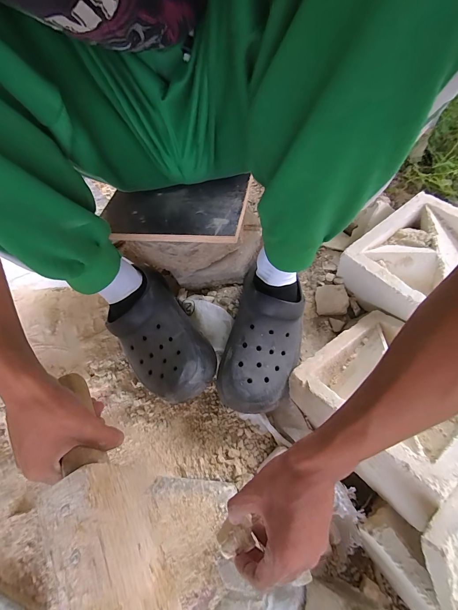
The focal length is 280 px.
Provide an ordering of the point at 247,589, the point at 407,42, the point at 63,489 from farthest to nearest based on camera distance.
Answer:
the point at 247,589
the point at 63,489
the point at 407,42

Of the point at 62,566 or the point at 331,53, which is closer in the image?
the point at 331,53

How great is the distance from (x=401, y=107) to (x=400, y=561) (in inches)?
16.32

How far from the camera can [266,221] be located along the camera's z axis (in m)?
0.313

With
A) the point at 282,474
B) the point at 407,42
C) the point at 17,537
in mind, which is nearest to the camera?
the point at 407,42

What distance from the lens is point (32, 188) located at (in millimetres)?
223

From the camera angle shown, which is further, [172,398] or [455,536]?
[172,398]

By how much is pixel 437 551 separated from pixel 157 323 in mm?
389

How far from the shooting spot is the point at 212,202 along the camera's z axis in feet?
1.533

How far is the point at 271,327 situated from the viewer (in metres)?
0.407

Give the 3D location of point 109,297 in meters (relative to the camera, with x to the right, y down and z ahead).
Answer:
(-0.181, -0.012, 0.432)

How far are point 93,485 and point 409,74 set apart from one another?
347 mm

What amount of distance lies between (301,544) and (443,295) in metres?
0.233

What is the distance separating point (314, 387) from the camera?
37.7 cm

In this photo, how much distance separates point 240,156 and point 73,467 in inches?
15.84

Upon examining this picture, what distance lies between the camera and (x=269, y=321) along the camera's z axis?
40.7cm

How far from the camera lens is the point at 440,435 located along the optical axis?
340mm

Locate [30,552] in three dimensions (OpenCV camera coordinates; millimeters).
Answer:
(-248, 309, 355)

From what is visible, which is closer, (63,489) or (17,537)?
(63,489)

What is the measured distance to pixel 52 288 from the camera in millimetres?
563

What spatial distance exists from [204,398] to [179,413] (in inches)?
1.80

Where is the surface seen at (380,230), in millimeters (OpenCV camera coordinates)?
(255, -126, 481)

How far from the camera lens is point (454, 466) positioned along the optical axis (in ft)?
0.927
